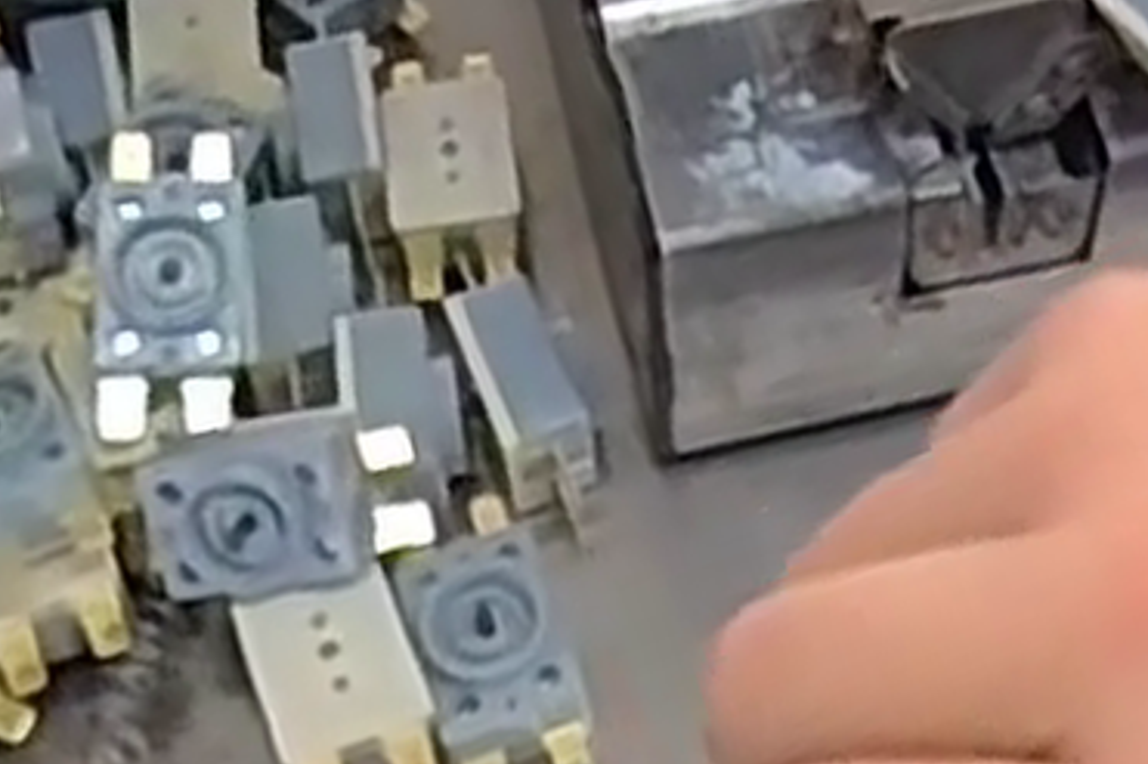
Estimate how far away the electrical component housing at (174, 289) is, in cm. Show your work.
Opposite edges: (129, 130), (139, 444)
Actual span ≈ 5.9 cm
Span in pixels = √((139 − 129)² + (444 − 130)²) = 314 px
Focal length ≈ 2220 px
Distance = focal length × actual span ÷ span in pixels = 2220 × 5.9 ÷ 314 = 41.7 cm
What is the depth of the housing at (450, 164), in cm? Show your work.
Opposite edges: (406, 64), (438, 301)
Actual span ≈ 5.0 cm
Span in pixels = √((438 − 406)² + (301 − 64)²) = 239 px
Distance = focal length × actual span ÷ span in pixels = 2220 × 5.0 ÷ 239 = 46.4 cm
